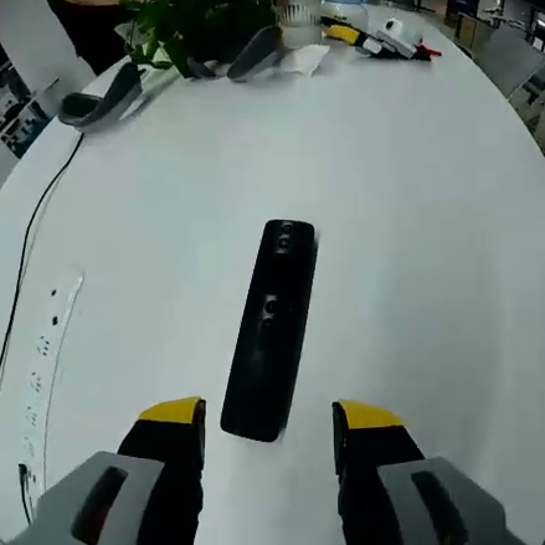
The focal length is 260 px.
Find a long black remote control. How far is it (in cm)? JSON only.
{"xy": [260, 392], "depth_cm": 14.3}
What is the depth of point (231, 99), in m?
0.300
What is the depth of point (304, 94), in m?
0.286
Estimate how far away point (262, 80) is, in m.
0.319
